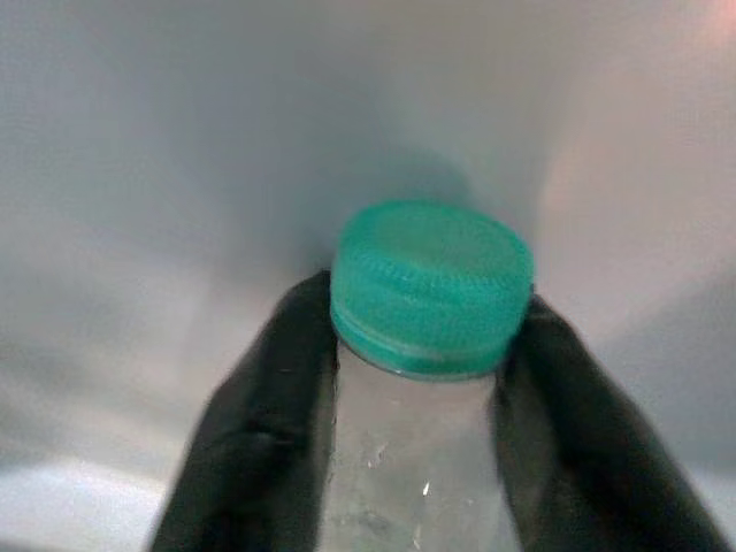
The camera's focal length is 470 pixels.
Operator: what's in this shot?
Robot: A teal-green cap with a ridged side sits between two black gripper fingers, against a blurry grey background.
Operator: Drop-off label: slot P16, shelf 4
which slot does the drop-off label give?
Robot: P16
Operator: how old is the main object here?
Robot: Can't tell its age from the photo.
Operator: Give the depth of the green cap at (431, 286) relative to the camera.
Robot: 2.7 inches.
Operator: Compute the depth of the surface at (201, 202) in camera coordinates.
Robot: 3.2 inches.
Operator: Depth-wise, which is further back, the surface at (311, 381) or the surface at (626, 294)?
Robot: The surface at (626, 294).
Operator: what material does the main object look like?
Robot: Looks like plastic.
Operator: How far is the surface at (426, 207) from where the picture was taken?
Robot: 3.1 inches.
